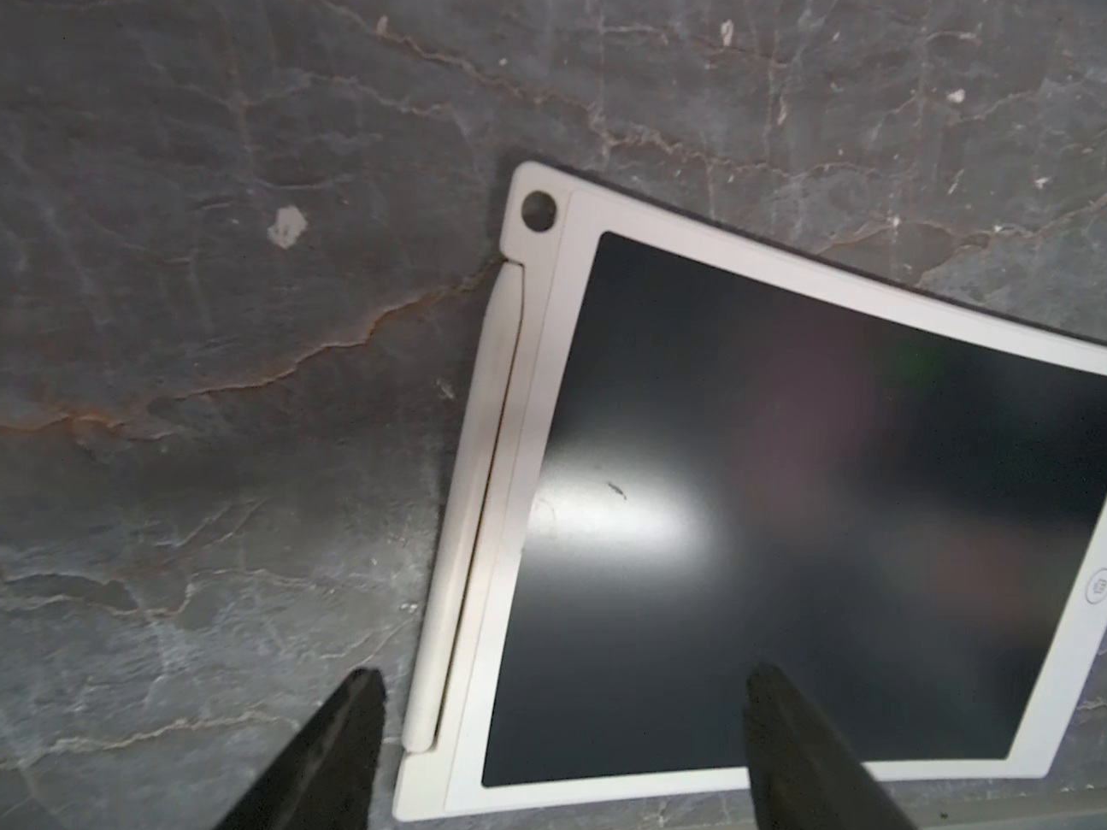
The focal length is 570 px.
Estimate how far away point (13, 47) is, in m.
0.102
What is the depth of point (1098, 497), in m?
0.201
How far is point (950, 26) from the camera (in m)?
0.148
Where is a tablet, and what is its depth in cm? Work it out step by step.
Pixel: (802, 467)
Endpoints: (698, 790), (858, 276)
Apparent span = √((858 - 698)² + (790 - 276)²) = 538 px
Real span ≈ 15.4 cm
Distance = focal length · real span / apparent span = 570 · 15.4 / 538 = 16.3 cm
